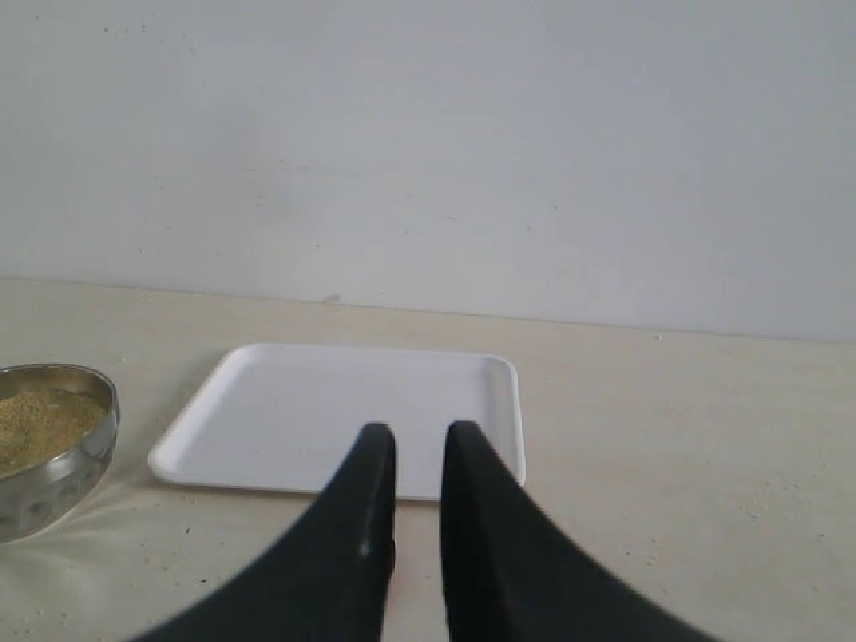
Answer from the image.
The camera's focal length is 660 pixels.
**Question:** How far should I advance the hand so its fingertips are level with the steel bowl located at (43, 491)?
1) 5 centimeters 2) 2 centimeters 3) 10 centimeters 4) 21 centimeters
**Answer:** 4)

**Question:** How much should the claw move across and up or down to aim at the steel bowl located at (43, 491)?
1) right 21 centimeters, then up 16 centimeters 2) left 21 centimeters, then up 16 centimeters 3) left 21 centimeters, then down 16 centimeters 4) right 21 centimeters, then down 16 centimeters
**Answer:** 3)

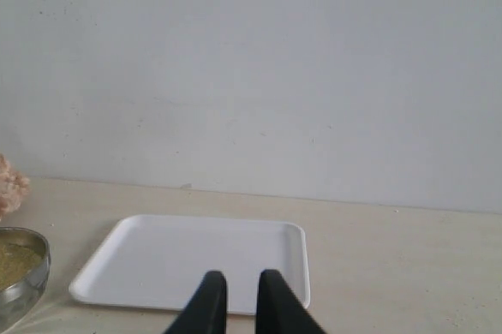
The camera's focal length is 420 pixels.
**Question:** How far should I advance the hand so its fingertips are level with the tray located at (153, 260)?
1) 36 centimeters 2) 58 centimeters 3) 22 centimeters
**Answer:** 1)

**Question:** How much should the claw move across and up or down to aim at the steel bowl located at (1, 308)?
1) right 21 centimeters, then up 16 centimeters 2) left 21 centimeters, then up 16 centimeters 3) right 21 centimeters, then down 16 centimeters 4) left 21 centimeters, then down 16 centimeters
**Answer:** 4)

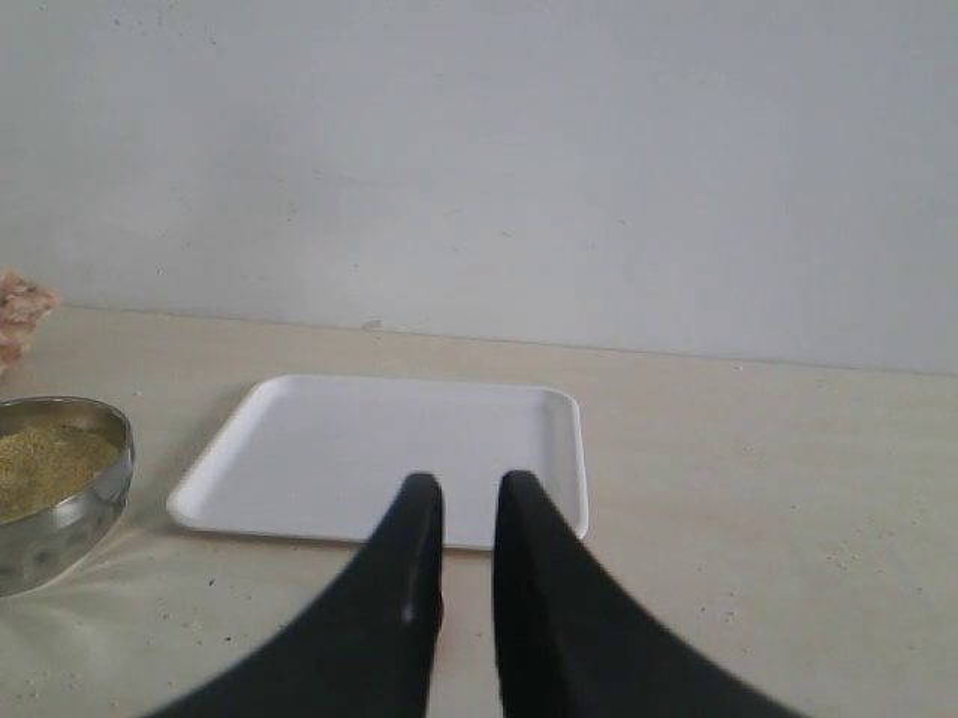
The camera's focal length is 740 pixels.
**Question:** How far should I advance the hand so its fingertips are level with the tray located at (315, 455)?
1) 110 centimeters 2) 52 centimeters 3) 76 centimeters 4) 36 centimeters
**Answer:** 4)

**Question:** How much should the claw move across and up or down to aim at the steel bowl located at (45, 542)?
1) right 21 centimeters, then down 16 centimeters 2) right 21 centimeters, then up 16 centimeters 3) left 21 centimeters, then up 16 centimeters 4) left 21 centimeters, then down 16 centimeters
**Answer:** 4)

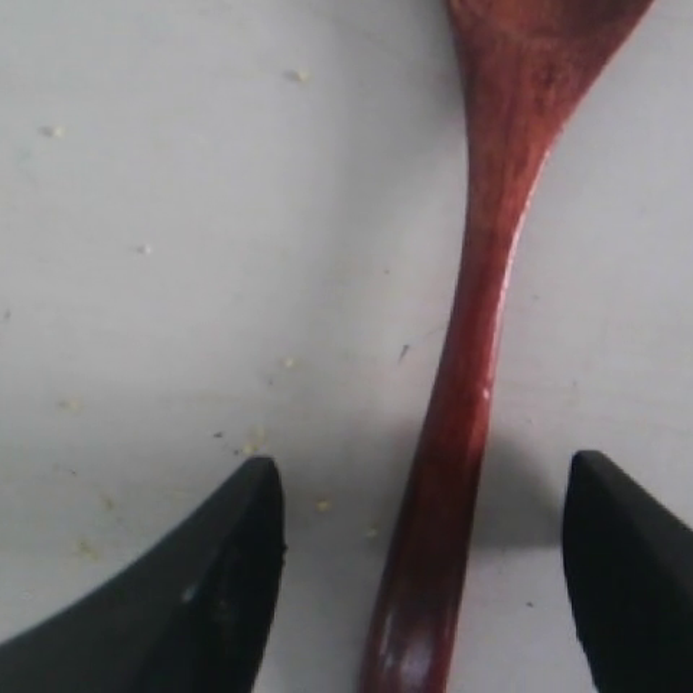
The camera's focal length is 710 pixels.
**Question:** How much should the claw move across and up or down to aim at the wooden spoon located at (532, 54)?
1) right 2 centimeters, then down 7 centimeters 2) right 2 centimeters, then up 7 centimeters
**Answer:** 2)

